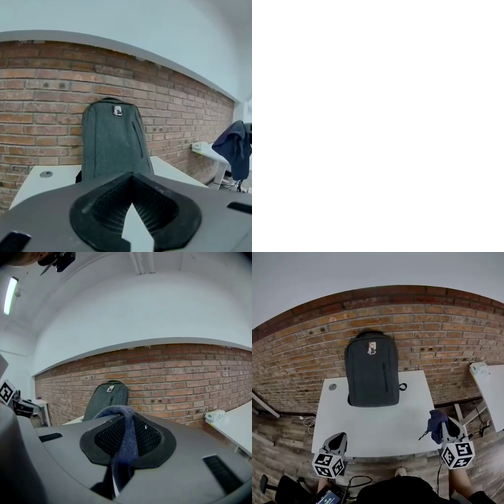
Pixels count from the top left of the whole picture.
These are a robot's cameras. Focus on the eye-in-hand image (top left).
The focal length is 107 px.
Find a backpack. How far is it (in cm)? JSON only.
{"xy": [113, 143], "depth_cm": 39.5}
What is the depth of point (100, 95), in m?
0.583
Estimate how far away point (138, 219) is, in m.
0.266
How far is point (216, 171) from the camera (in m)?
1.436
